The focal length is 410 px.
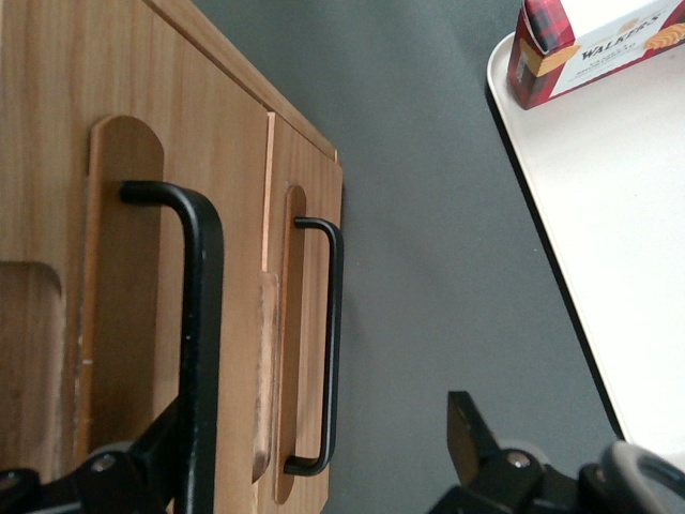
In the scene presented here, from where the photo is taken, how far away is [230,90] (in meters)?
0.200

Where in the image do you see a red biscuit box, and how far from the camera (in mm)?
(582, 38), 255 mm

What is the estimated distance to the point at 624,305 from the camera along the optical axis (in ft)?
1.108

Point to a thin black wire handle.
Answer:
(201, 321)

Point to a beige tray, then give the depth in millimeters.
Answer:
(598, 214), 342 millimeters

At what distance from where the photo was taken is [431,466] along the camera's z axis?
0.378 metres

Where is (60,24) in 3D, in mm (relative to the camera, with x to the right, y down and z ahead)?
(-80, -65, 113)

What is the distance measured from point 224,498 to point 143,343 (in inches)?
4.34

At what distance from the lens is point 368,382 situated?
1.291 ft

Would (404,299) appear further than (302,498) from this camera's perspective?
Yes

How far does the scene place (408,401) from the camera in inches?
15.10

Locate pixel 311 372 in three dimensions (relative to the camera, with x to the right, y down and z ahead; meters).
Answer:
(-0.027, 0.085, 0.306)

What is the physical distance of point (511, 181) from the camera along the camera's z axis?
361 millimetres

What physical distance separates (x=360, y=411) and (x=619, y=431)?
22.1cm

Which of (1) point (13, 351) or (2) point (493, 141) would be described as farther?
(2) point (493, 141)

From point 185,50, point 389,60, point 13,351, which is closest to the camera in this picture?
point 13,351

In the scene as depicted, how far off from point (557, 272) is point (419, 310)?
0.122 m

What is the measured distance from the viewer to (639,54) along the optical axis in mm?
316

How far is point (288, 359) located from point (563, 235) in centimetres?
25.1

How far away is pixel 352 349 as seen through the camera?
0.398 meters
